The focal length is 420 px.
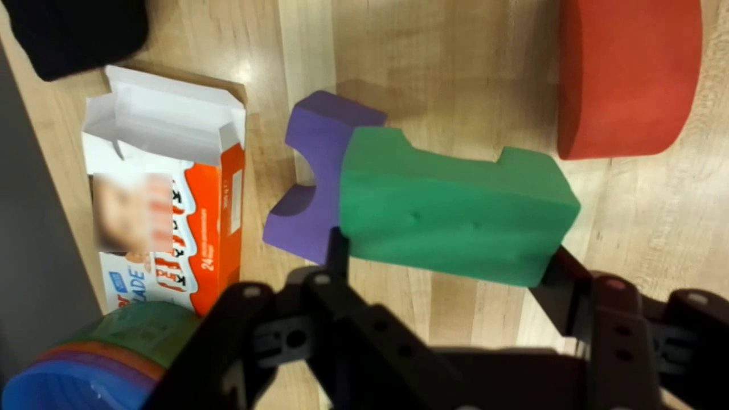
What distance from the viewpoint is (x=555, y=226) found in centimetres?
13.1

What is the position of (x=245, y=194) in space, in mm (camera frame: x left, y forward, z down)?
(72, 251, -6)

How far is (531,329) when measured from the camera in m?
0.25

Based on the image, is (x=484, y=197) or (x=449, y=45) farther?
(x=449, y=45)

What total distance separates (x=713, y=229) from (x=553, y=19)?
12.8 centimetres

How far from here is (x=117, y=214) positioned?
9.47 inches

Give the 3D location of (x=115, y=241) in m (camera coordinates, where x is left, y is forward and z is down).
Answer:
(0.149, 0.250, 0.022)

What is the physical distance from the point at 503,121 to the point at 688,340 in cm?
12.1

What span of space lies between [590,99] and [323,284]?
0.387 ft

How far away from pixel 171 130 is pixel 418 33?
0.14 meters

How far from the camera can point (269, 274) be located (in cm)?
27.4

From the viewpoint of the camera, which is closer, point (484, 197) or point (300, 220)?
point (484, 197)

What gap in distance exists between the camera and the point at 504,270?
14.3cm

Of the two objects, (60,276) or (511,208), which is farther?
(60,276)

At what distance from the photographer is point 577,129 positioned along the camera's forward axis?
6.38 inches

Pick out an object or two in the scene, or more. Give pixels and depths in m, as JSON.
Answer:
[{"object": "green foam arch block", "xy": [455, 216], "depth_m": 0.135}, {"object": "open orange-and-white carton", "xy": [222, 211], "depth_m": 0.229}, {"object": "purple arch block", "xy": [319, 164], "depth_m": 0.190}, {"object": "red half-round block", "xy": [630, 79], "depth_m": 0.147}]

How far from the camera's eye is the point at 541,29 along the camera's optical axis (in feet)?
0.60

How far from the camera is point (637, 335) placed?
0.09 metres
